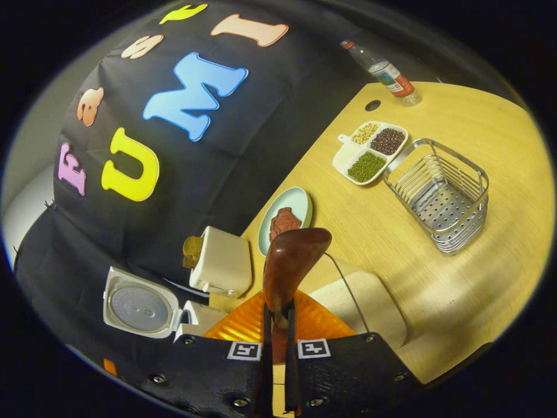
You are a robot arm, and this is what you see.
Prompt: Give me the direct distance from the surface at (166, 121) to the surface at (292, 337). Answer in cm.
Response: Best guess: 76.5cm.

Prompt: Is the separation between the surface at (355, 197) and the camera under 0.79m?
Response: Yes

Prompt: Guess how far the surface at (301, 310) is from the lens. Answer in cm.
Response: Looks like 10.3cm.

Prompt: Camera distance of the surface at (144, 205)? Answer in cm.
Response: That's 69.9cm.

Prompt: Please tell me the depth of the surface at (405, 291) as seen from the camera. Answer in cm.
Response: Looks like 17.9cm.

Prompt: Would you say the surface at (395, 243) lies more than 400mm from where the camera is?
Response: No

